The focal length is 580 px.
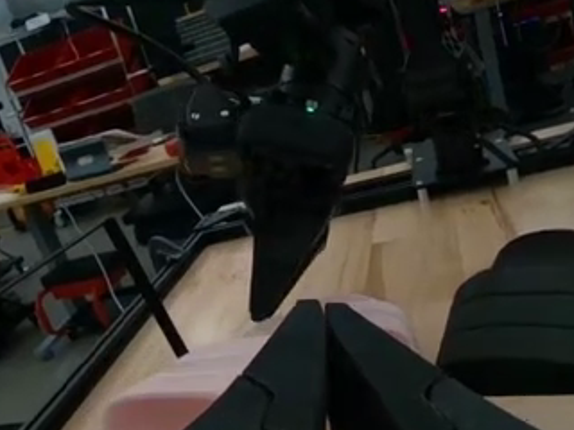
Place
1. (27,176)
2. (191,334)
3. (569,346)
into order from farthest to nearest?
(27,176) > (191,334) > (569,346)

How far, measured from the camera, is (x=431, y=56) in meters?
0.67

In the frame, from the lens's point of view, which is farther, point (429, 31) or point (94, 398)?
point (429, 31)

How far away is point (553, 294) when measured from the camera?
369 millimetres

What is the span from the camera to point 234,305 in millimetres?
637

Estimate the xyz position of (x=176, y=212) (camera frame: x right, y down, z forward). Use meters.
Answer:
(-0.604, -0.013, 3.152)

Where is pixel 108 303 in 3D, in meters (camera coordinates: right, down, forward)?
(-0.987, 0.491, 3.159)

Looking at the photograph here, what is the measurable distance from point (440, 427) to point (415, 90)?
671mm

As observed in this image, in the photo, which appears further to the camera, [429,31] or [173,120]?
[173,120]

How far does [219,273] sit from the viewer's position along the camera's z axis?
743 millimetres

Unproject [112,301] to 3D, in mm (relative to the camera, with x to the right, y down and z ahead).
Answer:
(-967, 481, 3159)

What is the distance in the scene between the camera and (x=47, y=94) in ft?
17.16

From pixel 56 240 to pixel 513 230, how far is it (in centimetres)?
323.6

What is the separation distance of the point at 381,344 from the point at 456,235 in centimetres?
58.9

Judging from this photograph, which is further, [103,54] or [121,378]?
[103,54]

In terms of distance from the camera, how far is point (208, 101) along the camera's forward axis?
0.39 m

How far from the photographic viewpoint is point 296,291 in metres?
0.63

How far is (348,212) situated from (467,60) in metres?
0.26

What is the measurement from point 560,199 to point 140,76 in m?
4.96

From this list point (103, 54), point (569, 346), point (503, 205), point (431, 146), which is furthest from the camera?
point (103, 54)

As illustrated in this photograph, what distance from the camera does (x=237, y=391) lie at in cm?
7.0

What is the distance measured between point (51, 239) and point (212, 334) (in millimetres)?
3093

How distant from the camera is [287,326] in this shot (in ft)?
0.30
